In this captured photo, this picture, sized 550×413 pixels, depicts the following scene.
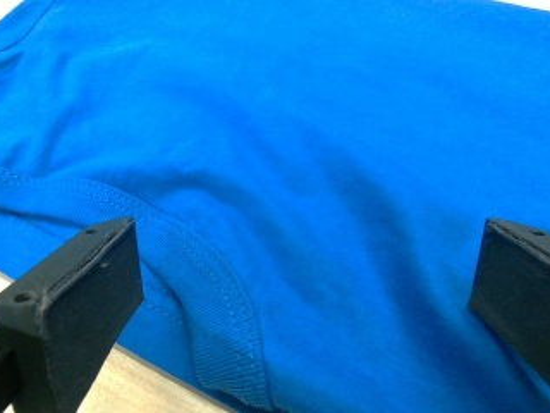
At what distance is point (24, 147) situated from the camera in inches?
5.60

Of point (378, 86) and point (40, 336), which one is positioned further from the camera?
point (378, 86)

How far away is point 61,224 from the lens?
115 mm

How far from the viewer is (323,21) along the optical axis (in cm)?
18.7

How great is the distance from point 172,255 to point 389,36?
147mm

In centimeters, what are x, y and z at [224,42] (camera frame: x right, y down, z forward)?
(-2.4, -7.9, 17.9)

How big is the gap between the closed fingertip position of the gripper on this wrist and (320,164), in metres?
0.027

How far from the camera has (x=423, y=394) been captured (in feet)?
0.270

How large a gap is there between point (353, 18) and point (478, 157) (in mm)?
99

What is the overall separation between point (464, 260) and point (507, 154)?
0.064 metres

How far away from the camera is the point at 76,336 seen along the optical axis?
62 millimetres

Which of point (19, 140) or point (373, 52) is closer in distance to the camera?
point (19, 140)

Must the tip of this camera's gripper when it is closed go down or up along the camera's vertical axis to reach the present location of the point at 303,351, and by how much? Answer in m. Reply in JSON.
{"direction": "down", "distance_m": 0.028}

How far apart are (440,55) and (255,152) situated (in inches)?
3.83

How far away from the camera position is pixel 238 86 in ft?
0.526

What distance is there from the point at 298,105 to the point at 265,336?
9.8 centimetres

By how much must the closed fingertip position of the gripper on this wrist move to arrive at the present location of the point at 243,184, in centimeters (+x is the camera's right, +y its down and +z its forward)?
(-1.8, -1.4, 1.5)

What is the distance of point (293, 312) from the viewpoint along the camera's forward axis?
9.3cm

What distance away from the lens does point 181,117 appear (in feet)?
0.498

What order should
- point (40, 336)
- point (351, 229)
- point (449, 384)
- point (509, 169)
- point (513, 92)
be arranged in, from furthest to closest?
point (513, 92) → point (509, 169) → point (351, 229) → point (449, 384) → point (40, 336)

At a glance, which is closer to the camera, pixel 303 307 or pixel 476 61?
pixel 303 307

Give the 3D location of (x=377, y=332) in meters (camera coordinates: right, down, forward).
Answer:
(0.025, 0.030, 0.090)

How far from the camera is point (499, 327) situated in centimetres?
8.1

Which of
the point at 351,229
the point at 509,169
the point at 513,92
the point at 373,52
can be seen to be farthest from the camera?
the point at 373,52

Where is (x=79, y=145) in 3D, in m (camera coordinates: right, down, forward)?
(-0.074, -0.023, 0.141)

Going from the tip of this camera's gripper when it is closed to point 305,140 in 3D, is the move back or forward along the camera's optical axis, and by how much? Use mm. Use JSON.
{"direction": "forward", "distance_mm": 30}

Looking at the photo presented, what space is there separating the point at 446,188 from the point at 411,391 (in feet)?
0.200
